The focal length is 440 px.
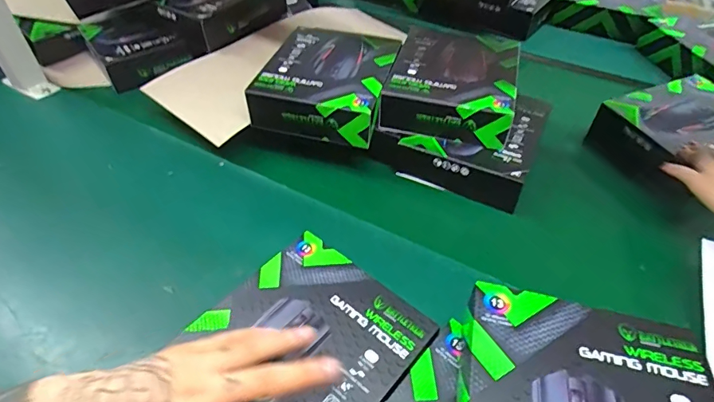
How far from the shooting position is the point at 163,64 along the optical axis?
68.7 cm

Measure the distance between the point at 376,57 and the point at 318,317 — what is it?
0.362 meters

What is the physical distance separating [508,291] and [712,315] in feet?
0.836

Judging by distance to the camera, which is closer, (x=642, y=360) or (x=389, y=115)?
(x=642, y=360)

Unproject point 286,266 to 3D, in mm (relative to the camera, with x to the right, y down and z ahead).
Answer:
(-65, 60, 405)

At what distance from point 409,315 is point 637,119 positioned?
1.440 feet

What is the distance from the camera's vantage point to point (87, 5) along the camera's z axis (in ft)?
2.517

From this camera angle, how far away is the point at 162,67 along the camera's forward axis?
2.270 feet

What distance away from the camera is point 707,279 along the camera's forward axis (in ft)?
1.483

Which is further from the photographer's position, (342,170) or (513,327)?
(342,170)

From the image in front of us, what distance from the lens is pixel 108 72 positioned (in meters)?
0.713

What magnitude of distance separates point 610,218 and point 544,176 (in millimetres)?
95

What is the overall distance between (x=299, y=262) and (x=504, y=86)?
0.334 m

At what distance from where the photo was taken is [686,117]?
579 mm

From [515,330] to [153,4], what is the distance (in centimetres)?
70.7

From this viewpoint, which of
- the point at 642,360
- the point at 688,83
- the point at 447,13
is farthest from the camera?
the point at 447,13

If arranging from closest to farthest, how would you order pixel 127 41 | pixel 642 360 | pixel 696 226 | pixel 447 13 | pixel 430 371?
1. pixel 642 360
2. pixel 430 371
3. pixel 696 226
4. pixel 127 41
5. pixel 447 13

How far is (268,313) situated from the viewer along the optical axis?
37.2 centimetres

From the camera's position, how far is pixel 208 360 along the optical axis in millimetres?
302

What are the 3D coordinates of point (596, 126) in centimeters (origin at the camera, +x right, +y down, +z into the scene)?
(33.3, -10.3, 61.4)

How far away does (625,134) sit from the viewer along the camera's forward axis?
584 millimetres

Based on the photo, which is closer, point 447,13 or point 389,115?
point 389,115

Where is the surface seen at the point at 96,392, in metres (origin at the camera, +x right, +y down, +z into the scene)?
(-0.164, 0.121, 0.278)
